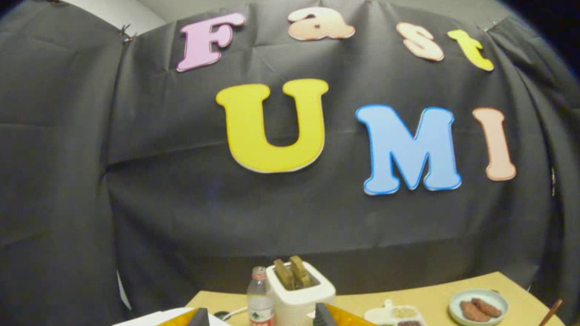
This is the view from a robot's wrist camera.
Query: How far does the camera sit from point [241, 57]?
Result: 797 mm
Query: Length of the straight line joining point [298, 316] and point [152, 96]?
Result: 995 mm
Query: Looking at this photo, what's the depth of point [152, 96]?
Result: 820 mm
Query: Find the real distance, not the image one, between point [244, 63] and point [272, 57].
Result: 101 mm
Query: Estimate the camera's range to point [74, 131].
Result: 627 mm
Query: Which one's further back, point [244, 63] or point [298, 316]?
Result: Point [244, 63]
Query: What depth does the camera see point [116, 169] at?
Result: 769 mm
